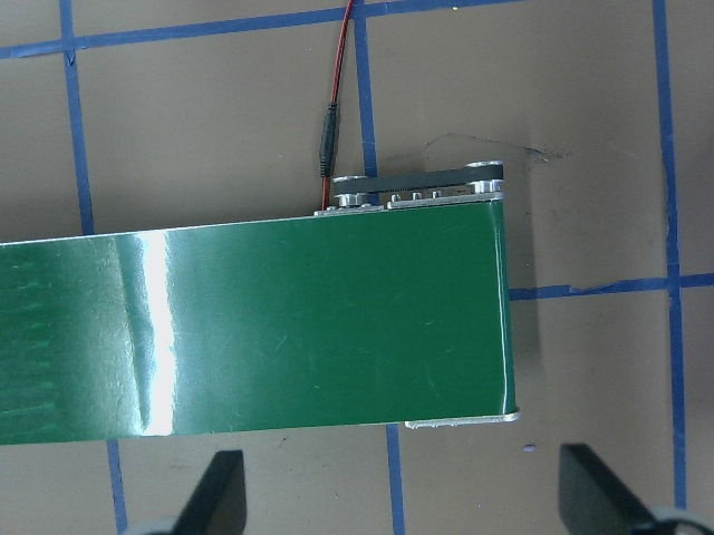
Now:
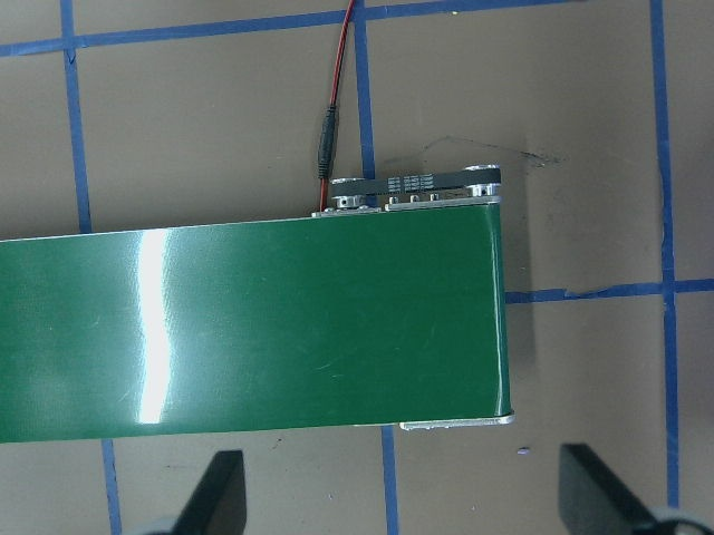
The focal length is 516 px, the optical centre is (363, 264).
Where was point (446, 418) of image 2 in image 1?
[452, 416]
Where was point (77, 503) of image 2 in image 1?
[83, 504]
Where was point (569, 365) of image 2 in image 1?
[574, 361]
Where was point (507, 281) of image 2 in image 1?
[511, 278]
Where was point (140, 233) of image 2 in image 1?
[142, 234]
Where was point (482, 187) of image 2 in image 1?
[485, 184]
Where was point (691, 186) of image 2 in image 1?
[695, 180]
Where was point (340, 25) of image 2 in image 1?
[340, 22]
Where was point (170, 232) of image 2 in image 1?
[171, 233]
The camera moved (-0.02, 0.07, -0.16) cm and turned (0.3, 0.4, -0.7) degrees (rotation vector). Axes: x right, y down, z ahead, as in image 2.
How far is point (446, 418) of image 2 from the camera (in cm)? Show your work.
In image 1: (452, 416)
Lens distortion: small
Corrected for the turn = (452, 416) rotated by (-0.3, -0.4, 0.7) degrees = (447, 420)
Parallax in y = 420 - 418 = 2 px, too small to triangulate
Estimated depth ~ 36.5 cm
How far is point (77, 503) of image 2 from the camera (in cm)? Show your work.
In image 1: (83, 504)
Lens distortion: small
Corrected for the turn = (83, 504) rotated by (-0.3, -0.4, 0.7) degrees = (75, 505)
Parallax in x = 75 - 77 = -2 px, too small to triangulate
Estimated depth ~ 45.3 cm
